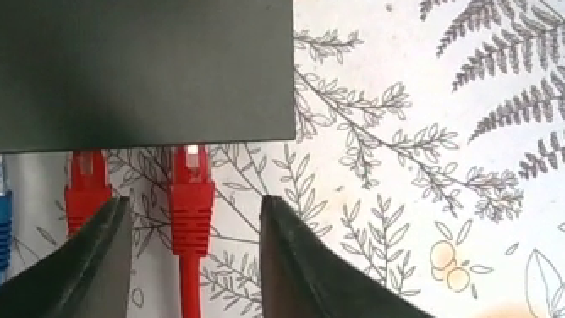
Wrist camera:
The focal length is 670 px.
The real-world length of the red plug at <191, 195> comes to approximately 3.3 centimeters.
